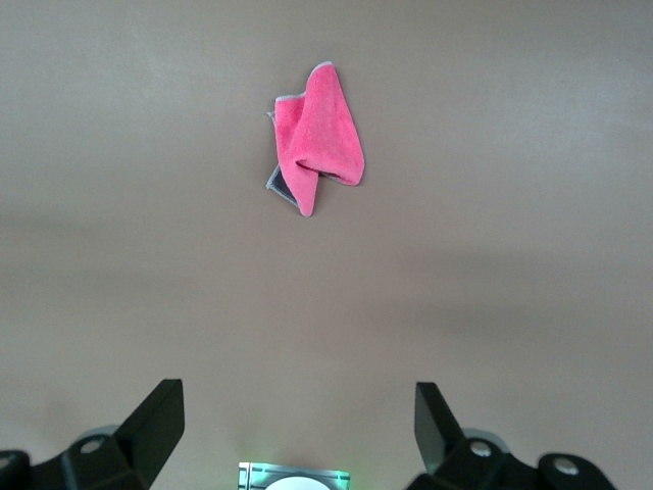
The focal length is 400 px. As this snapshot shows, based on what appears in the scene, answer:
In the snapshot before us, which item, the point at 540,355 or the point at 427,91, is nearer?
the point at 427,91

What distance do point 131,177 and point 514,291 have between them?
0.601m

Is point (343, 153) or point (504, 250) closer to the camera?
point (343, 153)

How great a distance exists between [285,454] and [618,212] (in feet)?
2.169

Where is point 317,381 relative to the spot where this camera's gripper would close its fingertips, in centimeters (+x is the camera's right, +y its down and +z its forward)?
(-0.8, 16.2, 48.5)

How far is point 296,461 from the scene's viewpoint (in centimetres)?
68.8

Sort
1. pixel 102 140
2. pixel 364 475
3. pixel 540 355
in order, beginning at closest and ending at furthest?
pixel 102 140
pixel 540 355
pixel 364 475

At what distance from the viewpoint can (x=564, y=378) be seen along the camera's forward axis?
0.646 metres

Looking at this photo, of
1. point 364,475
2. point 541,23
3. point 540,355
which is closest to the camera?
point 541,23

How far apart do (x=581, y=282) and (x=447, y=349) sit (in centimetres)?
23.0

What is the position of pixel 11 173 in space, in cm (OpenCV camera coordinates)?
(-46.0, -10.7, 56.7)

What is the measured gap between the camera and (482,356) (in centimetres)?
63.7

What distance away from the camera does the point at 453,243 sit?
23.28 inches

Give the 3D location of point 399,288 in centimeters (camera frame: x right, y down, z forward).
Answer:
(10.8, 6.4, 60.9)

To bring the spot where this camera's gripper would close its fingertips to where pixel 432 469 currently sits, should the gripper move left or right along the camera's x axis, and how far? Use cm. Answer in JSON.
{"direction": "right", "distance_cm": 4.1}

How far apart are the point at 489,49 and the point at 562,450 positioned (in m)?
0.667

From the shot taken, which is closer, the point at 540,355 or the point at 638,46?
the point at 638,46

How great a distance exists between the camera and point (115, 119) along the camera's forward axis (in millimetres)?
548

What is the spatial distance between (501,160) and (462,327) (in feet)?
0.854

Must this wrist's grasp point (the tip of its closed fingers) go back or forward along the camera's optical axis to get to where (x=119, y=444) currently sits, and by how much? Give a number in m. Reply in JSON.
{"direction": "back", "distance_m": 0.052}

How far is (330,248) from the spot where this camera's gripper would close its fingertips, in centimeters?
43.4

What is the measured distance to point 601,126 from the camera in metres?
0.548

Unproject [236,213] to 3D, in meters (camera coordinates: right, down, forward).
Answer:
(-0.137, -0.048, 0.582)

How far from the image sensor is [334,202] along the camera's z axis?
1.896ft

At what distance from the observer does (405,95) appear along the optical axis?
54.1cm

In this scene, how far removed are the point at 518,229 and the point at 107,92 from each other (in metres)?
0.618

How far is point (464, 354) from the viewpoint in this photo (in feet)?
2.087
